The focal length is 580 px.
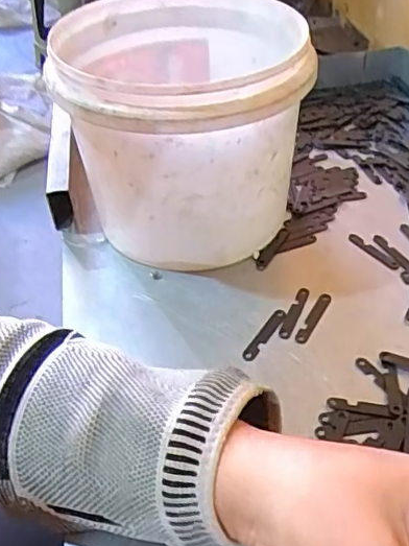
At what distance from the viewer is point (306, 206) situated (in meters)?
0.515

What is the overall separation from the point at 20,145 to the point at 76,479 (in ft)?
6.278

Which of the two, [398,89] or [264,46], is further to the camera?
[398,89]

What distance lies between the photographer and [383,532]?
0.686 ft

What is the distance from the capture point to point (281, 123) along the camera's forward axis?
401mm

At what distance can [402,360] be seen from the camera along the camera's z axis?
38.2cm

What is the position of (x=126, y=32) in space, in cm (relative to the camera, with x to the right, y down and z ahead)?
(-6.5, -20.0, 49.7)

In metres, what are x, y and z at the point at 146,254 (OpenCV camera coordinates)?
(-0.045, -0.015, 0.462)

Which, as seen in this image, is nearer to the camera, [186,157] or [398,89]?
[186,157]

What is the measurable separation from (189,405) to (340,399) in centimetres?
13.3

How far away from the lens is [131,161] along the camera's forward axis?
0.398 m

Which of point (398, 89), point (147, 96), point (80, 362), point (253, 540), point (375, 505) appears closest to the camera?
point (375, 505)

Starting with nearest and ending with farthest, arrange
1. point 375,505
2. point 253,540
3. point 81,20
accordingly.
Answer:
point 375,505 → point 253,540 → point 81,20

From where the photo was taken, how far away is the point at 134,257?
474 millimetres

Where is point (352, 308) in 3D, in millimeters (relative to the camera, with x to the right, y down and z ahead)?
(110, 26, 428)

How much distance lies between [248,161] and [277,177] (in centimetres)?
4.3

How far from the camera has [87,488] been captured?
0.270m

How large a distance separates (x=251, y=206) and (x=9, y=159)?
1739 mm

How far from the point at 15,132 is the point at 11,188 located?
0.236 m

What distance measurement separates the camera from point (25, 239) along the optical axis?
1852mm

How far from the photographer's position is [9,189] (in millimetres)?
1936

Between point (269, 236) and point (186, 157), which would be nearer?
point (186, 157)

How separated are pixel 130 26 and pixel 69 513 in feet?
1.276
